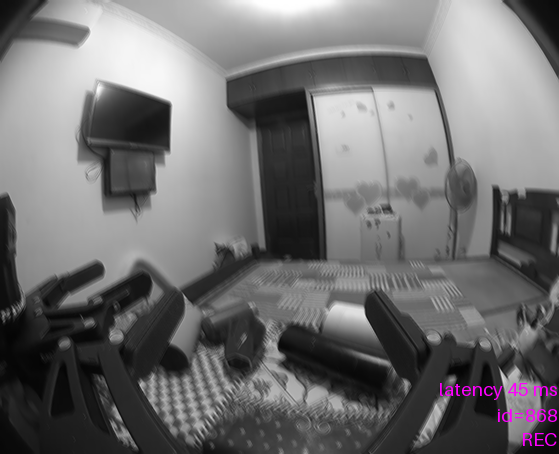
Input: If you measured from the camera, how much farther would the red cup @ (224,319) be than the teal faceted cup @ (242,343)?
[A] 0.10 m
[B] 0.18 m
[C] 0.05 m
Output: [A] 0.10 m
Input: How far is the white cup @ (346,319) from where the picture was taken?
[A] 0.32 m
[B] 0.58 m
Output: [A] 0.32 m
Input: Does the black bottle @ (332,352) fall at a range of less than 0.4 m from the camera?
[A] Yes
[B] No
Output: [A] Yes
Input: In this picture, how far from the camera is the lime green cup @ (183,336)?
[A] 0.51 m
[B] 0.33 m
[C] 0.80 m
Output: [B] 0.33 m
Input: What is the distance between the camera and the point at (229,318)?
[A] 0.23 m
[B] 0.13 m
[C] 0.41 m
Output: [C] 0.41 m
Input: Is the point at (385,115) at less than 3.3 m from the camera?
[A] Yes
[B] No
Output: [A] Yes
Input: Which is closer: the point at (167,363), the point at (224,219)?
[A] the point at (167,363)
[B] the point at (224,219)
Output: [A] the point at (167,363)
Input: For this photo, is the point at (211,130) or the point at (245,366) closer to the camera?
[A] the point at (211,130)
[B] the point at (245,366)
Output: [B] the point at (245,366)
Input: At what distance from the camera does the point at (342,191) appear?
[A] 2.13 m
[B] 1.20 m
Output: [A] 2.13 m
